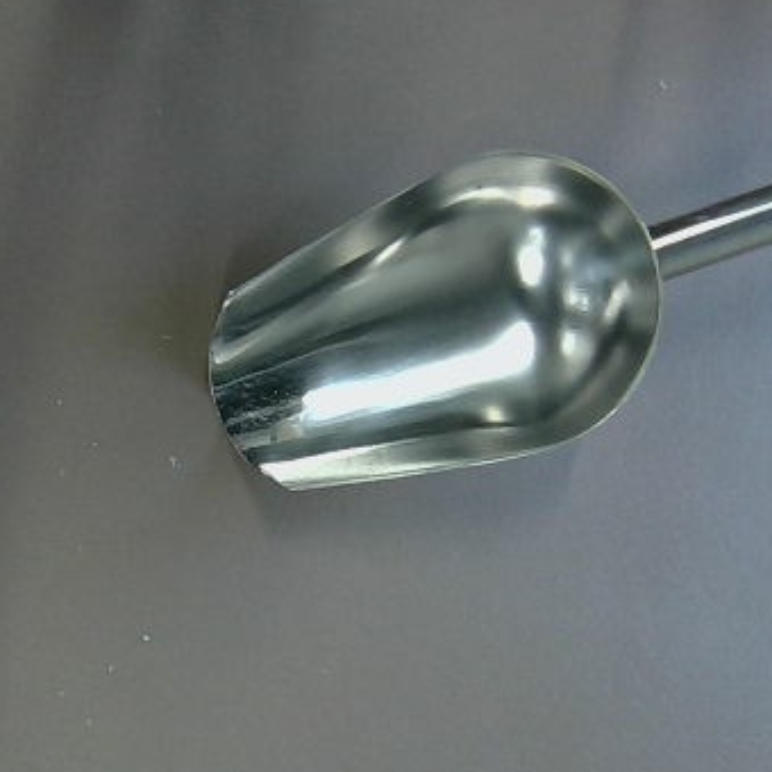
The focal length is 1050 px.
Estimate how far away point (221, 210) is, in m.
0.37
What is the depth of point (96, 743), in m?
0.37
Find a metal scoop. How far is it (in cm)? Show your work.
Pixel: (441, 330)
Endpoints: (507, 154), (627, 394)
Apparent size = √((627 − 507)² + (394 − 154)²) = 268 px
Actual size ≈ 8.7 cm
Depth = focal length × actual size ÷ apparent size = 1050 × 8.7 ÷ 268 = 34.1 cm
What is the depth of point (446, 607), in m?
0.38
